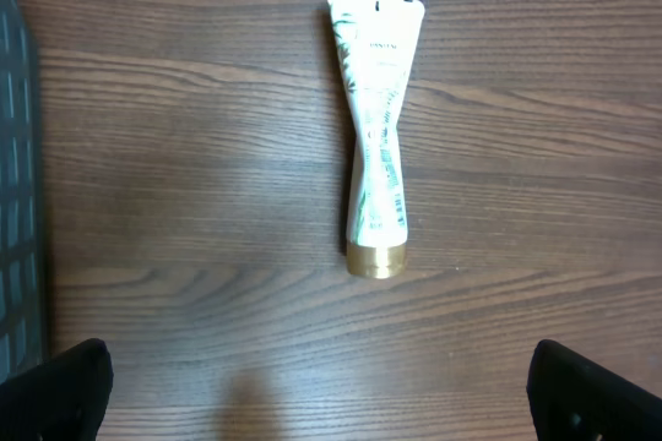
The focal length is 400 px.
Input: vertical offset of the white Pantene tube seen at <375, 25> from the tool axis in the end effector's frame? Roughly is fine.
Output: up by 74 millimetres
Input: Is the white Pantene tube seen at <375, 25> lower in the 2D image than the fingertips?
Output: no
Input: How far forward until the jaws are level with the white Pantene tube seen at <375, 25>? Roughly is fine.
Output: 245 millimetres
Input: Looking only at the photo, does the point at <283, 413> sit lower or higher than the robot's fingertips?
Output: lower
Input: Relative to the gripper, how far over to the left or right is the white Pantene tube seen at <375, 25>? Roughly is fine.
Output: right by 45 millimetres
